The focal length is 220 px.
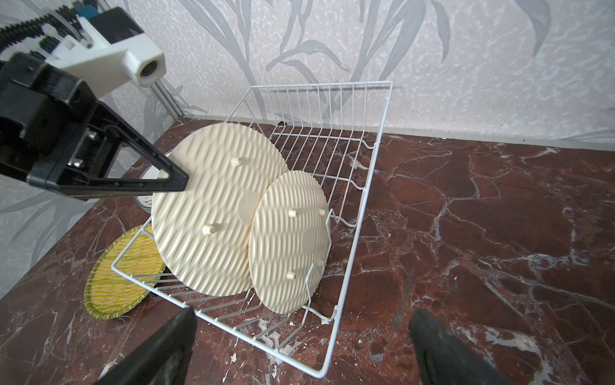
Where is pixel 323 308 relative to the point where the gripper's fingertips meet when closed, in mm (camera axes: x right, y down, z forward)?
(35, 112, 233)

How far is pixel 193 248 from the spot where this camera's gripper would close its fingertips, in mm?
148

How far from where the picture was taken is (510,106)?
0.413 meters

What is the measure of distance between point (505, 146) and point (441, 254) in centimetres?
25.9

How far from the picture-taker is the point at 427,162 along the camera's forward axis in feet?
1.419

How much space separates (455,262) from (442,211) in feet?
0.275

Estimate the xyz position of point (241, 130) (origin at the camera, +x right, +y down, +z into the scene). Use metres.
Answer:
(-0.068, -0.068, 0.246)

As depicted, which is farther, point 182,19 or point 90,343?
point 182,19

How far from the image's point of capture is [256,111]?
2.229 feet

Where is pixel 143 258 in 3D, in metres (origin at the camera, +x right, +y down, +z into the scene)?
(-0.330, 0.126, 0.452)

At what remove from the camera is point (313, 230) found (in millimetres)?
306

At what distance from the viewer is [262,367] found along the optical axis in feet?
1.000

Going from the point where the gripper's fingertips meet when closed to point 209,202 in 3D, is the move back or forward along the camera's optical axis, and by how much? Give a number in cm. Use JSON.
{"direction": "forward", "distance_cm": 11.6}

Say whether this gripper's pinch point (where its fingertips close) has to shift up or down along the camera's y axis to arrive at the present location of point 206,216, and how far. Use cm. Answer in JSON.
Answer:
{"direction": "up", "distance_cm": 3.0}

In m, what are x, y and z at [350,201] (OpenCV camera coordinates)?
(0.098, 0.013, 0.422)

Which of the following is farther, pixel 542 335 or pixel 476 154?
pixel 476 154

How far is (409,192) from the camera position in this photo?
405mm

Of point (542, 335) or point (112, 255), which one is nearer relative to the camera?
point (542, 335)

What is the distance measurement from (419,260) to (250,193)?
0.276 metres

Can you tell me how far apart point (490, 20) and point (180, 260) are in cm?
53.5

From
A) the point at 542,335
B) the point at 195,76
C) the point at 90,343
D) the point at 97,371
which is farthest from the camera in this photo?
the point at 195,76

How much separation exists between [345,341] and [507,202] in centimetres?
33.5

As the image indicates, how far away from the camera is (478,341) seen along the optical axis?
268 millimetres

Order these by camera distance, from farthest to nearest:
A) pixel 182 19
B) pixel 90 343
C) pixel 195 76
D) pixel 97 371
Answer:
pixel 195 76, pixel 182 19, pixel 90 343, pixel 97 371

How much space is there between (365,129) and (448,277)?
34.7 centimetres

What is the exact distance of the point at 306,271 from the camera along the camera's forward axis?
0.294 metres

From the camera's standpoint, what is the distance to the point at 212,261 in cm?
21.6
